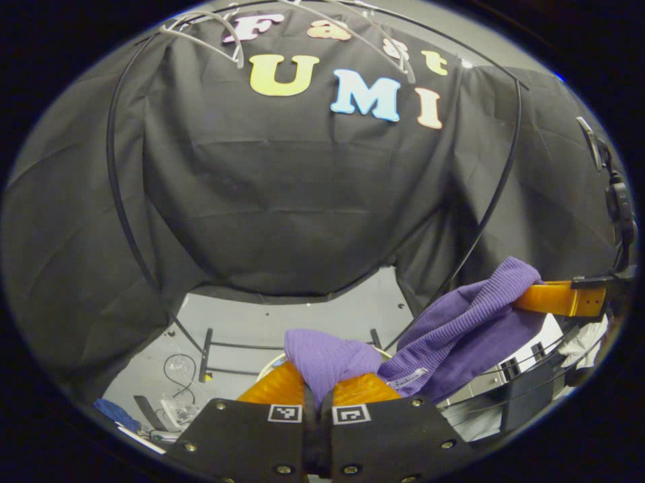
Compute the norm of the vector from the spot at pixel [484, 255] to the spot at pixel [369, 290]. I need it in inches.
28.1

Compute the norm of the vector from the spot at pixel [375, 98] to the spot at pixel [359, 199]. I need it in inches.
23.9

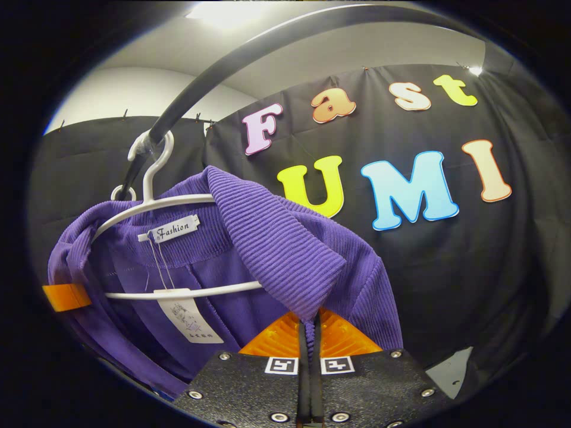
Compute the norm of the vector from the spot at pixel [204, 144] to the spot at pixel [425, 229]. I need it in inches.
55.9

Compute the norm of the vector from the spot at pixel [437, 138] to the spot at pixel [428, 292]. I need it in inches.
28.9

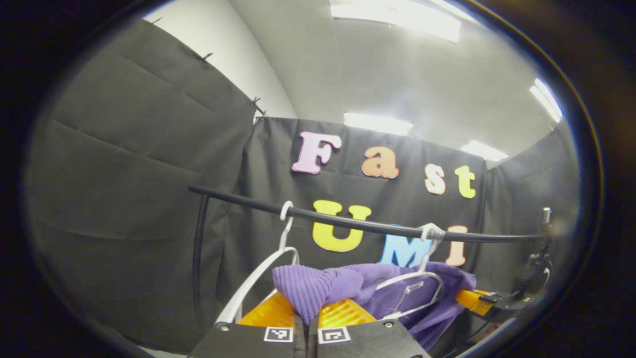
Compute the norm of the vector from the spot at pixel [371, 84] to the spot at pixel [429, 120]. I need it in inches.
49.3

Compute the norm of the vector from the spot at pixel [379, 137] to the spot at pixel [189, 245]. I need it in inches.
55.1

